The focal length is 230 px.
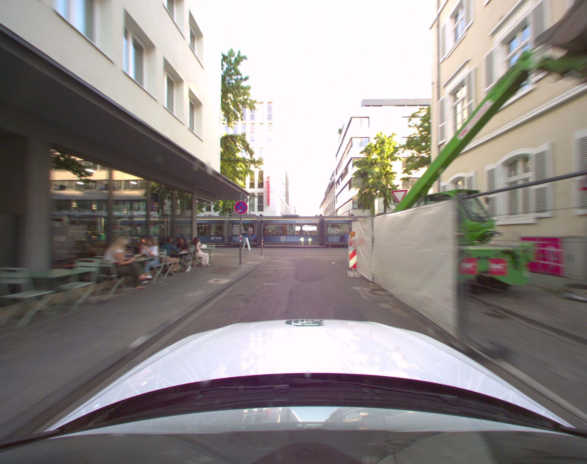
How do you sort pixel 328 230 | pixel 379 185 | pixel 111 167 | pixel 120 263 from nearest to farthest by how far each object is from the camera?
pixel 120 263
pixel 111 167
pixel 328 230
pixel 379 185

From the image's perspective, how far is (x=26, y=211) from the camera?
440 cm

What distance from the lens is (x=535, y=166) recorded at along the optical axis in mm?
6552

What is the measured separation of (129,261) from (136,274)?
418 mm

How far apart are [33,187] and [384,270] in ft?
23.1

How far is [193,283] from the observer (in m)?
6.90

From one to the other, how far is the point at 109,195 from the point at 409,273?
7.16 meters

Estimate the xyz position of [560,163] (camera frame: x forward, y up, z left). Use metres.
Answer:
(5.93, 1.77, -7.04)

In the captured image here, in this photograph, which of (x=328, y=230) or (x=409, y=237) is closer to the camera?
(x=409, y=237)

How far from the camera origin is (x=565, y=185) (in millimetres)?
5840

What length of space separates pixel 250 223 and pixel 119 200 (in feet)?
85.4

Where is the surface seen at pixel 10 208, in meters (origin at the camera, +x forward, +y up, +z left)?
(4.41, 0.41, 5.08)

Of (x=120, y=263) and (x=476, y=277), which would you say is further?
(x=476, y=277)

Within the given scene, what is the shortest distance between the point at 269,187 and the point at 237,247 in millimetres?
12516

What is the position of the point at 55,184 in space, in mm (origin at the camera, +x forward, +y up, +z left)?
(4786, 926, 4677)

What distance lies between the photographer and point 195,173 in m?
8.26

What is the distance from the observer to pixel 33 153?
4399 mm

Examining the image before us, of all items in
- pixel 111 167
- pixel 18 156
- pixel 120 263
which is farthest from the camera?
pixel 111 167

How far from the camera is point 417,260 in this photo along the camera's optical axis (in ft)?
12.3

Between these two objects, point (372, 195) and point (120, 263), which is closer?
point (120, 263)

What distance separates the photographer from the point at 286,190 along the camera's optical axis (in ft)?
180

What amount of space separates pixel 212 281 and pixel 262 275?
1.95m

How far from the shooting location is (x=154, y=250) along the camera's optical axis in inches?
268
